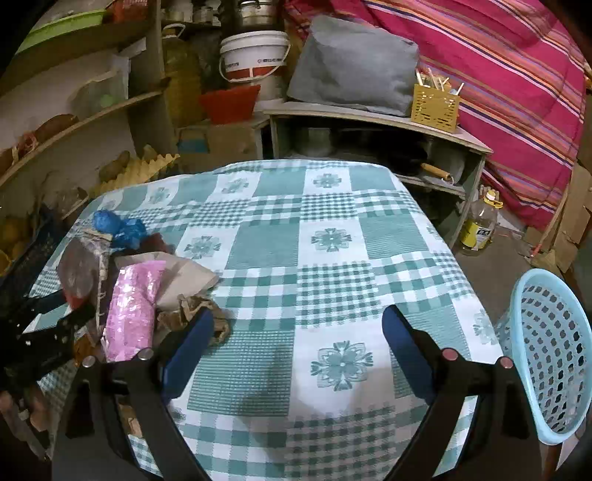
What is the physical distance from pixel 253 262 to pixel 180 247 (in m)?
0.10

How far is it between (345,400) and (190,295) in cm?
16.4

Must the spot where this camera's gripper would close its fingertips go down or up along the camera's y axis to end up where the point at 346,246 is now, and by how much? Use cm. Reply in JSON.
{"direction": "up", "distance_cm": 3.2}

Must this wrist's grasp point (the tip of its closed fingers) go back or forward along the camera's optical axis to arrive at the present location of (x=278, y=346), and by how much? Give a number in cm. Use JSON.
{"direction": "forward", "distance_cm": 4.4}

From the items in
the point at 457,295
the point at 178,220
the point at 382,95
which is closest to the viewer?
the point at 457,295

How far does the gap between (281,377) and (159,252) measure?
0.18m

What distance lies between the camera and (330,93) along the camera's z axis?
69.4 cm

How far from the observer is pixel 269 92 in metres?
0.79

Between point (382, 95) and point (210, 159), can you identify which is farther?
point (210, 159)

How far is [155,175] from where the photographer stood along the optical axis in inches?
24.02

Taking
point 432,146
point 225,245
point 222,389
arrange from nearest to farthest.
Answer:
point 222,389 < point 225,245 < point 432,146

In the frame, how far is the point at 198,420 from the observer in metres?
0.12

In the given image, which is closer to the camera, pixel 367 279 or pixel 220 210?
pixel 367 279

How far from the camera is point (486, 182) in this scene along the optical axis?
0.86 meters

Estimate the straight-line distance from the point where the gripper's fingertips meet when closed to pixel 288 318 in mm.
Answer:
72

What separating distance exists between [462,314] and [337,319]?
130 mm

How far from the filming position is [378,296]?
20.4 centimetres

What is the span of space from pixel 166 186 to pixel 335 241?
344 mm

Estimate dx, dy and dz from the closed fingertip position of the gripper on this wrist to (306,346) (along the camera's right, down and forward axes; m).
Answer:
(0.006, 0.048, 0.043)

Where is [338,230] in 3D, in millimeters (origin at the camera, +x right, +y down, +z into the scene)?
(52, -16, 283)

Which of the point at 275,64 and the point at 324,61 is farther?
the point at 275,64

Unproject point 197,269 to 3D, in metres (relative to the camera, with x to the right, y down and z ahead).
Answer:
(-0.102, 0.027, 0.217)

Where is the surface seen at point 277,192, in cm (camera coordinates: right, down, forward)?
(-3.1, -8.0, 35.7)

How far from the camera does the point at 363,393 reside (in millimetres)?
137

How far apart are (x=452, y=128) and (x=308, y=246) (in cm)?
64.5

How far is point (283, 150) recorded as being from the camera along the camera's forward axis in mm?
793

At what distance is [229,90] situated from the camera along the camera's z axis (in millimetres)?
613
